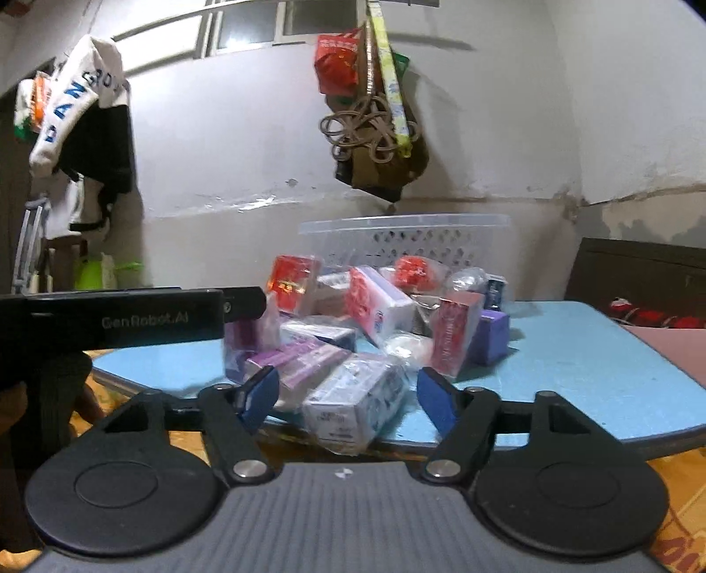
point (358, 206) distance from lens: 111 cm.
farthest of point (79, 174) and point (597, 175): Point (597, 175).
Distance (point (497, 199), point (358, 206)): 52 cm.
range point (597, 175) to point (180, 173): 164 cm.
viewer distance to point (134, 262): 111 cm.
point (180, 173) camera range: 107 cm.
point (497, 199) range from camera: 111 cm.
